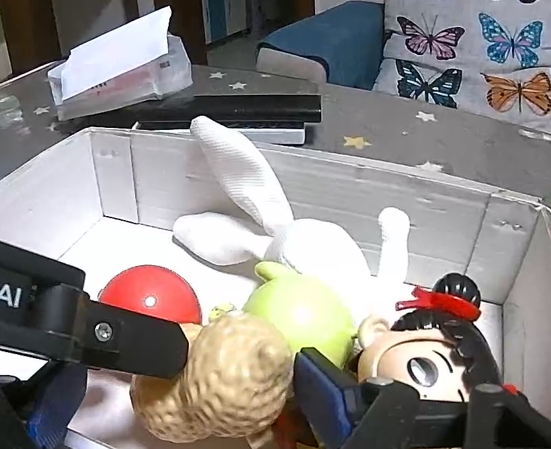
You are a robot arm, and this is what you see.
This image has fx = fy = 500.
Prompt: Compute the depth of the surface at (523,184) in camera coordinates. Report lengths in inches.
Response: 15.3 in

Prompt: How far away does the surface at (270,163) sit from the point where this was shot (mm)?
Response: 272 mm

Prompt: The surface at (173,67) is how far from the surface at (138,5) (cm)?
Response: 226.6 cm

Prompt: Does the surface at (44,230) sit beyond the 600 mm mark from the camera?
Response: no

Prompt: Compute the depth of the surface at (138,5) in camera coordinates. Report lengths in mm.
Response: 2392 mm

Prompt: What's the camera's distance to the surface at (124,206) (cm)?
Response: 32.3 cm

